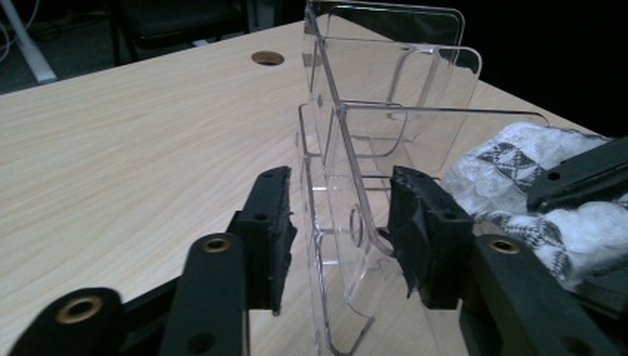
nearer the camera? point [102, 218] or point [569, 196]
point [569, 196]
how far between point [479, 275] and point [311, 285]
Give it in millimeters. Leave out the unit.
184
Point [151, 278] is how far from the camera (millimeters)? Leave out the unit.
225
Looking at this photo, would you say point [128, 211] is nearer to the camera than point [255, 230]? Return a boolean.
False
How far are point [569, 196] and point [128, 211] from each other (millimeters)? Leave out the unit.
282
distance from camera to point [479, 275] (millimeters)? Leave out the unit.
65
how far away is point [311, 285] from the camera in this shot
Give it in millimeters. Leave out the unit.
235
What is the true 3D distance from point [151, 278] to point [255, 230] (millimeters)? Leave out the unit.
192
